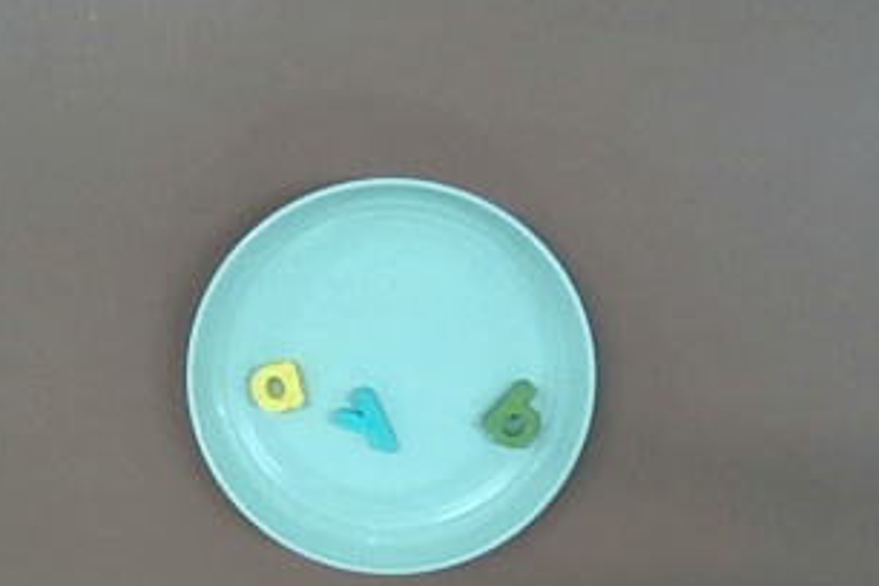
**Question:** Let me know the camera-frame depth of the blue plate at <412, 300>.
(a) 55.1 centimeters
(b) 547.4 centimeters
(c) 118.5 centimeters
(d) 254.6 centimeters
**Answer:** a

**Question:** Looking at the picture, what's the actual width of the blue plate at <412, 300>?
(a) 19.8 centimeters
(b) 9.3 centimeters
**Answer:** a

